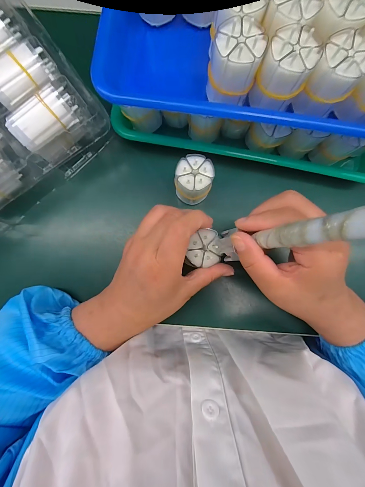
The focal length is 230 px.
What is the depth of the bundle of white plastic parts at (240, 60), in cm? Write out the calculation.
Edge pixels: (249, 16), (215, 102)
True size ≈ 7.8 cm
Apparent size = √((249 - 215)² + (102 - 16)²) = 92 px
Distance = focal length × true size / apparent size = 230 × 7.8 / 92 = 19.5 cm
